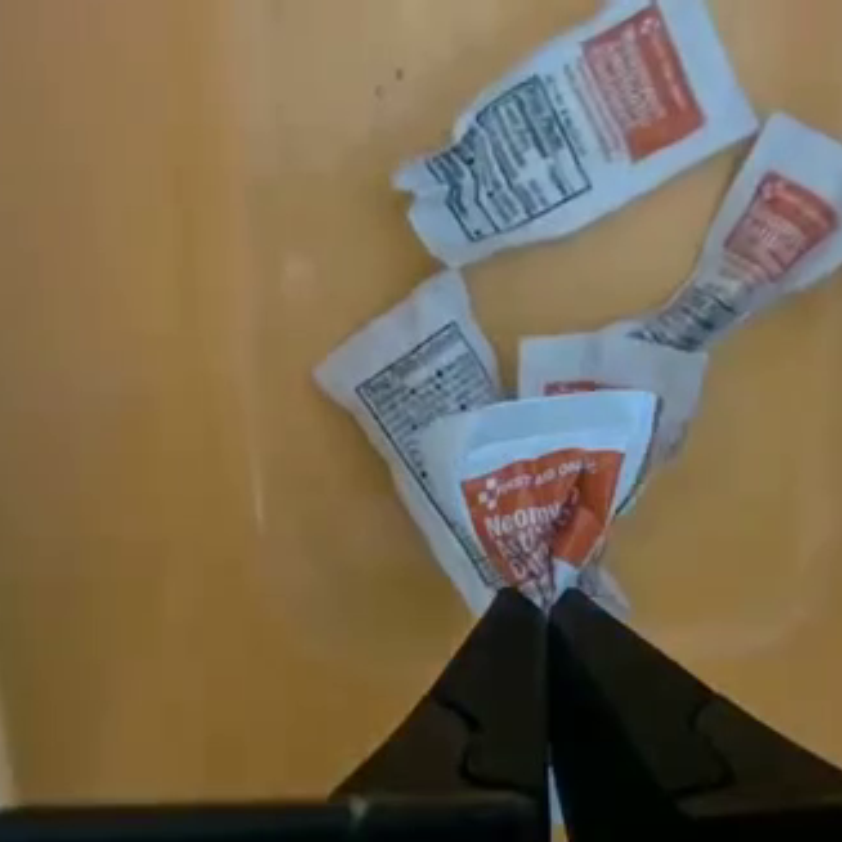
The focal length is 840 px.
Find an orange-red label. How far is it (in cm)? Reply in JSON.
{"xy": [637, 68], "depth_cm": 13.8}
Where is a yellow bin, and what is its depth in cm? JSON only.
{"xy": [137, 150], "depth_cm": 12.0}
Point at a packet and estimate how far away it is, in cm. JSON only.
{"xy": [534, 459], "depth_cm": 11.4}
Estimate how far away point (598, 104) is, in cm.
13.9
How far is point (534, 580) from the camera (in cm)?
10.6
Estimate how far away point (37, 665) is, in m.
0.088
